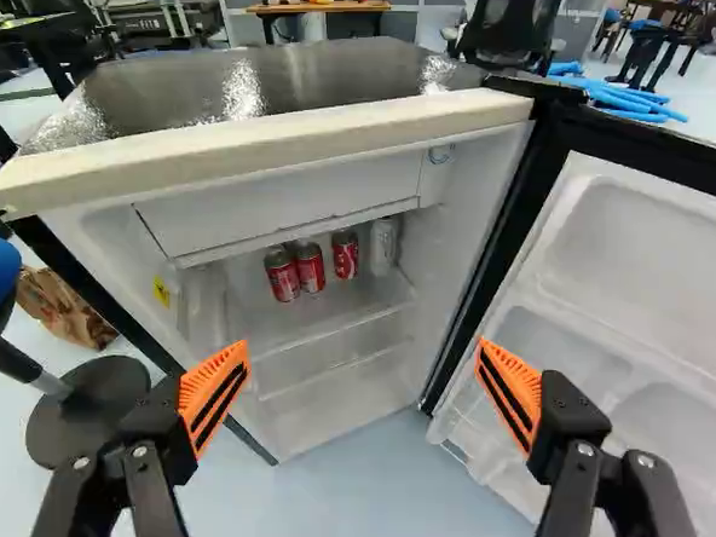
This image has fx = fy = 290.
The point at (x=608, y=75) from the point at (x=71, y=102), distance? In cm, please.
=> 484 centimeters
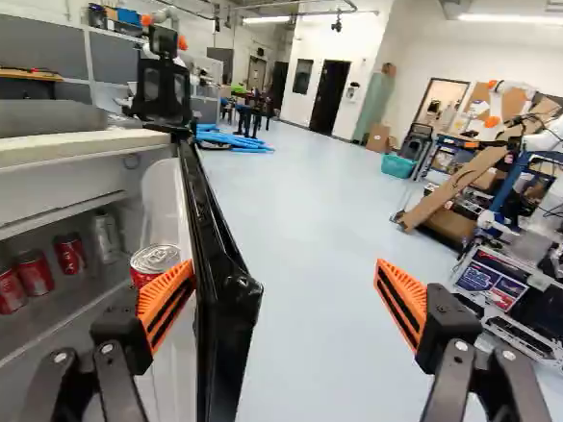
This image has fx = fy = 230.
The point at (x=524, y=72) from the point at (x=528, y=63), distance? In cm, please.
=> 17 centimeters
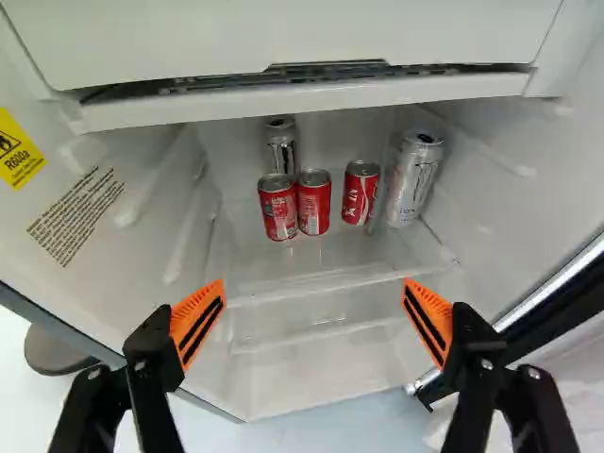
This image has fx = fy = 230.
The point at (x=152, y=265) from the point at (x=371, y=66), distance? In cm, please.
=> 26 centimeters
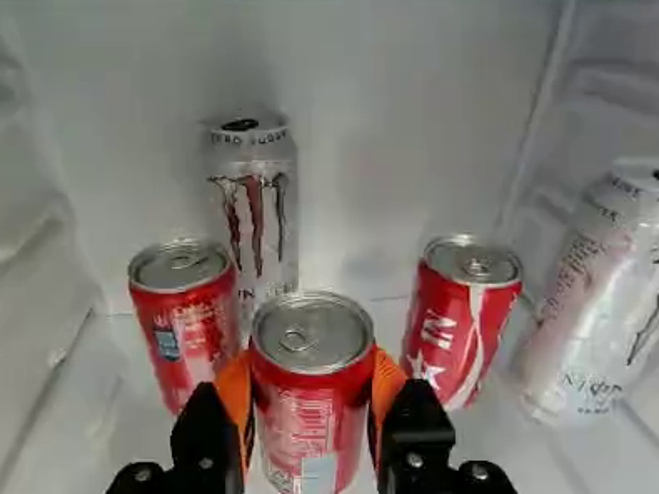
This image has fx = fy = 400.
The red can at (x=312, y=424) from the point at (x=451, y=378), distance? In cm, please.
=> 11 centimeters
